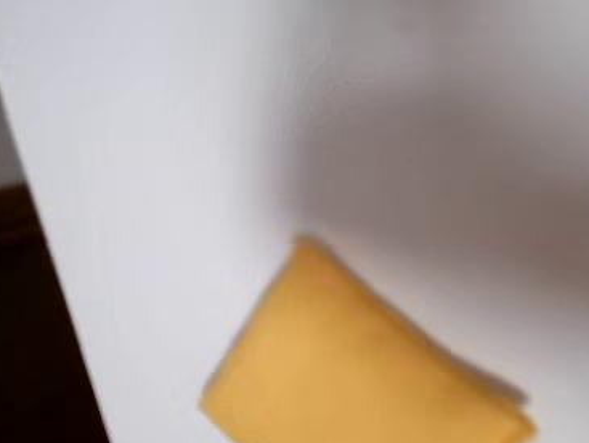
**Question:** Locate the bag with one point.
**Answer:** (360, 398)

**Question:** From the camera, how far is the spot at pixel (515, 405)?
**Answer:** The scene depth at the spot at pixel (515, 405) is 183 millimetres.

